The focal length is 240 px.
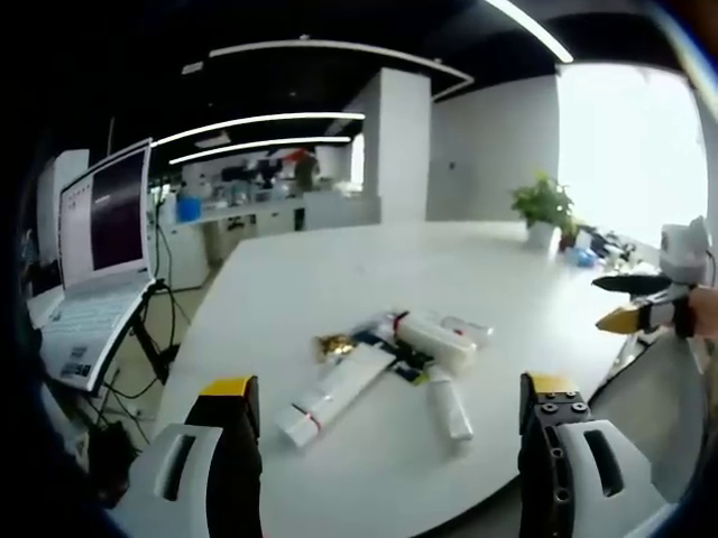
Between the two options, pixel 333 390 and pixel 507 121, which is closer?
pixel 333 390

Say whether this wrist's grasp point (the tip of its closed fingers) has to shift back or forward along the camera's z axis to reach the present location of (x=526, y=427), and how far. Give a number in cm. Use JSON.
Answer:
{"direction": "back", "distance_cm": 5.5}

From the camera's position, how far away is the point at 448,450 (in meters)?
0.196

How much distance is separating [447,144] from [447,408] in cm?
366.0

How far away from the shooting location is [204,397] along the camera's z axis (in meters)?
0.071

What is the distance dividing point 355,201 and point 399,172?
65.37 inches

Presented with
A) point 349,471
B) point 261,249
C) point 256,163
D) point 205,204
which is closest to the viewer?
point 349,471

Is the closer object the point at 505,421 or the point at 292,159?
the point at 505,421

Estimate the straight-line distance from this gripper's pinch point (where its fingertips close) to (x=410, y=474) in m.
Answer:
0.154

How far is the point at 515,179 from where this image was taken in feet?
7.566

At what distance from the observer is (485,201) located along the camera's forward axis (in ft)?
9.087

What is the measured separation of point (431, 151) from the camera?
11.032 ft

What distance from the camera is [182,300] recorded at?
1.687 metres

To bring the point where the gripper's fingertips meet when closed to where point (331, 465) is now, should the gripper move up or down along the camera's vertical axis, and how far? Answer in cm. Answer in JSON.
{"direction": "down", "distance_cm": 13.9}

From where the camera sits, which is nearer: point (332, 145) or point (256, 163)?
point (256, 163)

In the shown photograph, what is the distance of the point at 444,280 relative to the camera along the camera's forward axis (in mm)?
600

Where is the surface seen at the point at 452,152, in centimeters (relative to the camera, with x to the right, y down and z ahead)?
(103.1, -179.7, 303.3)

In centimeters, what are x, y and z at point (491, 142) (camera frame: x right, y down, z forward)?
(138.7, -168.3, 242.9)

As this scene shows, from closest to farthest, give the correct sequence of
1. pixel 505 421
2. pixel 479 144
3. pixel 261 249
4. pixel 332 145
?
pixel 505 421, pixel 261 249, pixel 479 144, pixel 332 145

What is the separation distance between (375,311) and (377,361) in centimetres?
15.5

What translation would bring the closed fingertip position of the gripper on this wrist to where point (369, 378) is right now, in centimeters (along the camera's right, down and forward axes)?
(-1.3, 8.1, 16.2)

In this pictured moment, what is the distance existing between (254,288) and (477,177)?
3.053m

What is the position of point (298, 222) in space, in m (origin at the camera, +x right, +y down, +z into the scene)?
(-0.823, -0.533, 2.221)

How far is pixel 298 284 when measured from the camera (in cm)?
56.7

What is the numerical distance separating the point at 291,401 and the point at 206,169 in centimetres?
564.5

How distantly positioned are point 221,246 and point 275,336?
10.168 feet

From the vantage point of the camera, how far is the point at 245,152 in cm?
401.3
